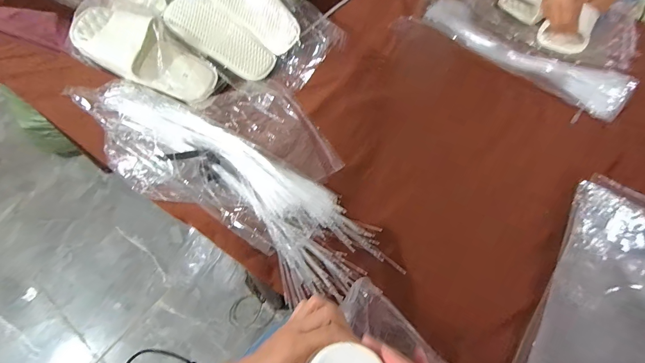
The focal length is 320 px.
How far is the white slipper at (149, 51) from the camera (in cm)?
59.2
